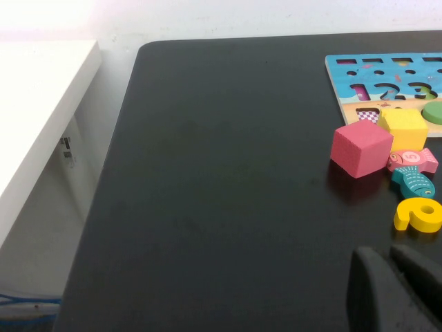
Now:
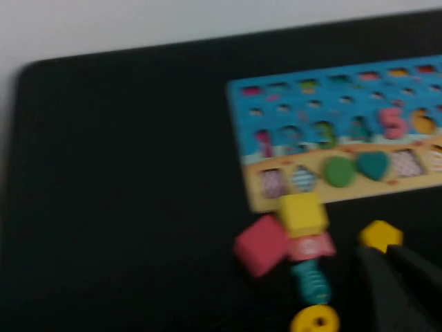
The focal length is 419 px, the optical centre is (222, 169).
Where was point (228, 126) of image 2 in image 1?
[324, 81]
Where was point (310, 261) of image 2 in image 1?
[413, 167]
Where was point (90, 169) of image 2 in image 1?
[196, 97]
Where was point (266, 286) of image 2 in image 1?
[364, 183]
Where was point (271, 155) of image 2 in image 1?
[368, 99]
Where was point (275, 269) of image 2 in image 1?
[373, 173]
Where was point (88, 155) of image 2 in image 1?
[196, 90]
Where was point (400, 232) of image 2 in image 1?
out of view
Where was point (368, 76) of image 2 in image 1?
out of view
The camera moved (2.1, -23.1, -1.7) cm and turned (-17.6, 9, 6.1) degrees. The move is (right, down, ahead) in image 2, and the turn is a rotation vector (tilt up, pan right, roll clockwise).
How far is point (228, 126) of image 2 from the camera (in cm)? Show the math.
Same point in image 1: (324, 81)
Lens distortion: small
With the camera's turn undone = (324, 81) rotated by (17.6, -9, -6.1) degrees = (246, -72)
Disparity in y = -72 − 126 = -198 px
Pixels from centre = -72 − 169 = -241 px
Depth = (focal length × move down − pixels from centre × move ahead) / disparity = (419 × (-23.1) − (-241) × (-1.7)) / (-198) = (-9678.9 − 409.7) / (-198) = -10088.6 / (-198) = 51.0 cm
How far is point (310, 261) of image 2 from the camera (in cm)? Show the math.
Same point in image 1: (413, 167)
Lens distortion: small
With the camera's turn undone = (413, 167) rotated by (17.6, -9, -6.1) degrees = (338, 21)
Disparity in y = 21 − 261 = -240 px
Pixels from centre = 21 − 169 = -148 px
Depth = (focal length × move down − pixels from centre × move ahead) / disparity = (419 × (-23.1) − (-148) × (-1.7)) / (-240) = (-9678.9 − 251.6) / (-240) = -9930.5 / (-240) = 41.4 cm
